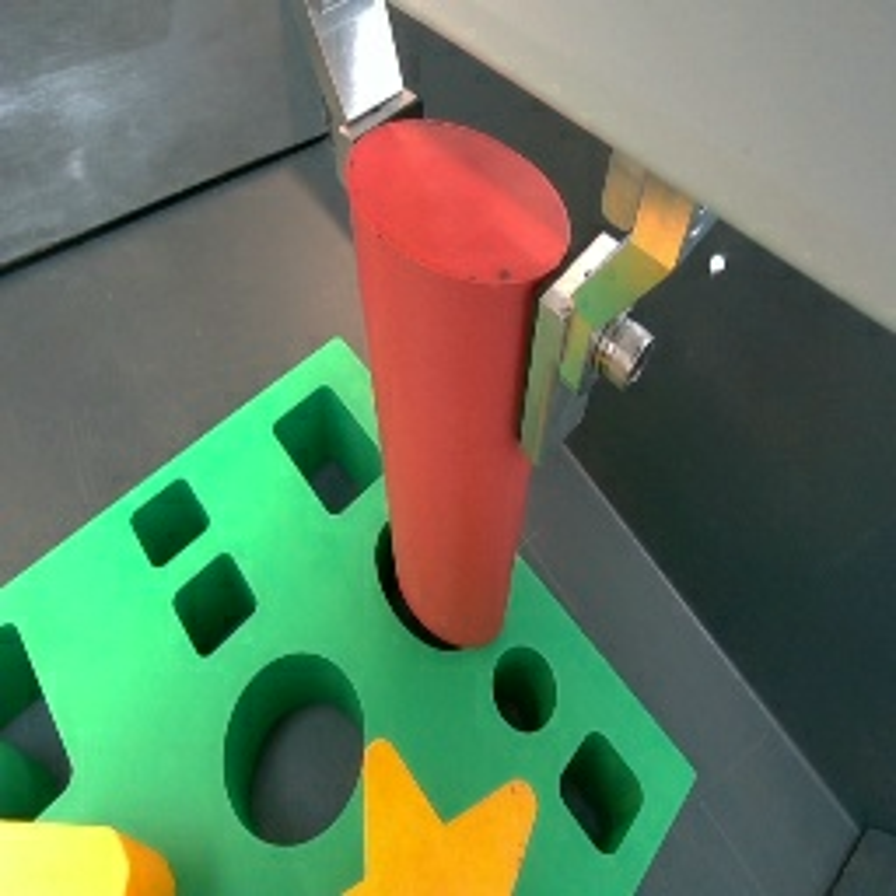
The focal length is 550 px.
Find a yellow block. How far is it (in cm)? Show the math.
Pixel: (411, 852)
Opposite edges: (365, 818), (528, 839)
Span in the image = √((528 - 365)² + (839 - 818)²) = 164 px
Real span ≈ 3.2 cm
Depth = focal length · real span / span in the image = 550 · 3.2 / 164 = 10.7 cm
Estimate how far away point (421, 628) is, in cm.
28.3
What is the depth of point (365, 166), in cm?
12.5
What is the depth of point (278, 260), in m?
0.396
